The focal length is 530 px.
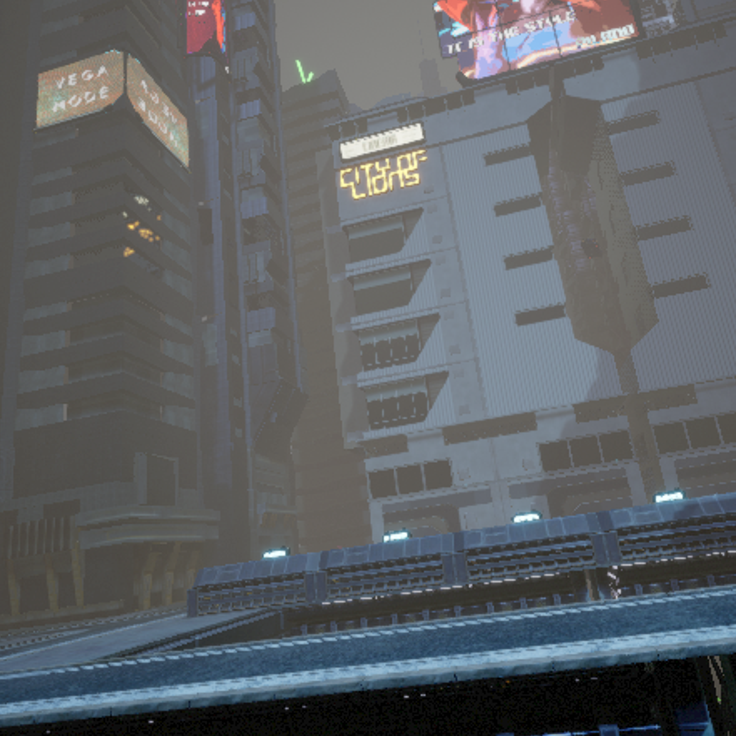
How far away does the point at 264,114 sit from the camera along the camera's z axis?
60382 millimetres

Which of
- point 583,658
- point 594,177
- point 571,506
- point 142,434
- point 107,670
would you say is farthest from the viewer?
point 594,177

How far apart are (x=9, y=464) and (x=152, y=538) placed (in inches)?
468

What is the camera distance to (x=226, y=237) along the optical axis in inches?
2102

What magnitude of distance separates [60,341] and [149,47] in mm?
29206

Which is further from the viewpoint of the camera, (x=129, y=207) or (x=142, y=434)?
(x=129, y=207)

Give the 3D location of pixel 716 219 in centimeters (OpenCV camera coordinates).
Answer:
(3230, -1366, 4691)

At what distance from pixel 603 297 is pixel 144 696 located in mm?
75116

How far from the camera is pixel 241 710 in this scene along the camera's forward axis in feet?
25.5

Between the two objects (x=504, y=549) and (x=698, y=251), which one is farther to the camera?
(x=698, y=251)

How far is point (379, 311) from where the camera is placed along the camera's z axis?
5502cm

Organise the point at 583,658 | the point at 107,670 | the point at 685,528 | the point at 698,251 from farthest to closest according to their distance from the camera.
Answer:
the point at 698,251, the point at 685,528, the point at 107,670, the point at 583,658

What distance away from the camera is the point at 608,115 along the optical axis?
53148 mm

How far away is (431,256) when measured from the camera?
179 ft

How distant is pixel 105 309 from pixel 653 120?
172ft

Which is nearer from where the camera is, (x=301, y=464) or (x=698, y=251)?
(x=698, y=251)

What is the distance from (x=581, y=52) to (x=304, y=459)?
180 feet

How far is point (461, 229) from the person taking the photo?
5438 cm

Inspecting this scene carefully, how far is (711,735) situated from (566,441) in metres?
41.6

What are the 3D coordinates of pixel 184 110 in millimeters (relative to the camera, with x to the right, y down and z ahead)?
(-17587, -25096, 56819)

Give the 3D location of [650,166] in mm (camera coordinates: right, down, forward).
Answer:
(27537, -19494, 50364)

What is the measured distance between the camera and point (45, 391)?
135 ft

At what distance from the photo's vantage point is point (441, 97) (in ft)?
195
